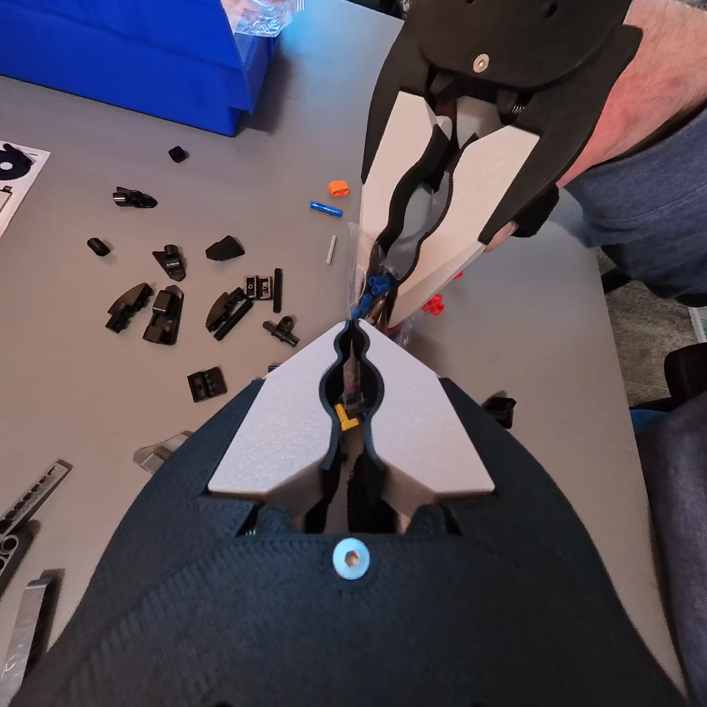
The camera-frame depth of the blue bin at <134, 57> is 17.9 cm.
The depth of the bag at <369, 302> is 15.6 cm.
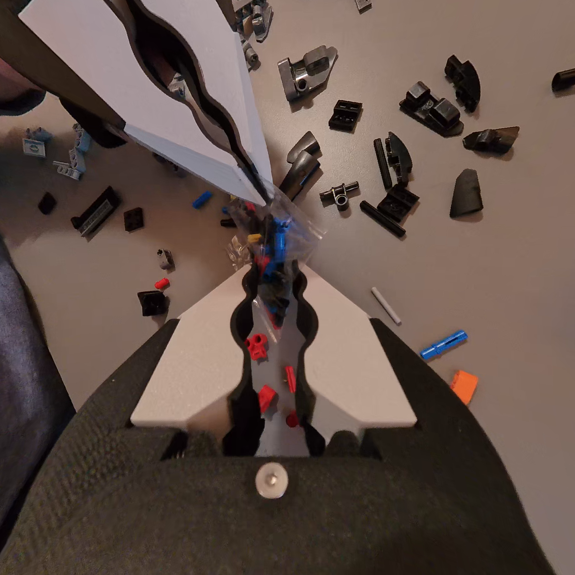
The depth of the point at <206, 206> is 20.4 cm.
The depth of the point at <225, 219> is 19.2 cm.
